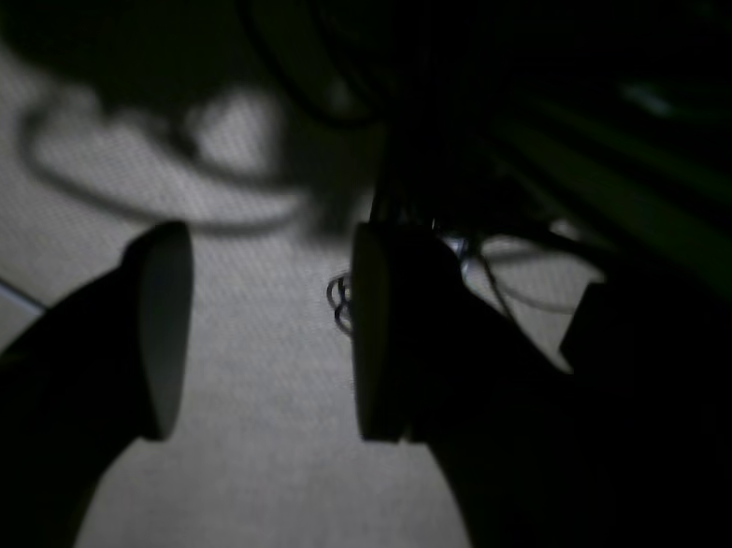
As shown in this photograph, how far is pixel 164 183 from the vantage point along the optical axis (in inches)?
19.63

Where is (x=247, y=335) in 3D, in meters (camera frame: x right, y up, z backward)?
(-0.143, -0.074, -0.594)

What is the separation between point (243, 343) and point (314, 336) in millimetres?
87

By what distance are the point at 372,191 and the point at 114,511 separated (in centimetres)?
64.5

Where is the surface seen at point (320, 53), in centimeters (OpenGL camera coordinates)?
(-4.2, 19.3, -45.3)

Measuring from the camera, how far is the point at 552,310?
62.3 centimetres

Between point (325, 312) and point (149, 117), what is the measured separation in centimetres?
27.8

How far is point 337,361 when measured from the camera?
2.033 feet

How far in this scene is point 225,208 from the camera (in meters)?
0.516

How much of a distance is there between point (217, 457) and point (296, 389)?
17.5 cm

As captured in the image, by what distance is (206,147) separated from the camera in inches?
19.08

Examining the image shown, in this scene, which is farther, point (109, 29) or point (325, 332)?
point (325, 332)

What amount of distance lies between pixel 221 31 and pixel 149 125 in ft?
0.366

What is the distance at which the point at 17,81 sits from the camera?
1.449 ft

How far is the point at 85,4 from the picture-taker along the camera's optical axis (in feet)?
1.372

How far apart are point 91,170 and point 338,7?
285 millimetres

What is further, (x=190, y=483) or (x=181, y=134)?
(x=190, y=483)

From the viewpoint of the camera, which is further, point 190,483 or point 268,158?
point 190,483

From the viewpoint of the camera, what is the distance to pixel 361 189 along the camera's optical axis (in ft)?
1.704

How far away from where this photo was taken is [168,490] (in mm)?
716

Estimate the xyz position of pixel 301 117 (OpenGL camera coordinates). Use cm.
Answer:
(-6.2, 14.6, -47.8)
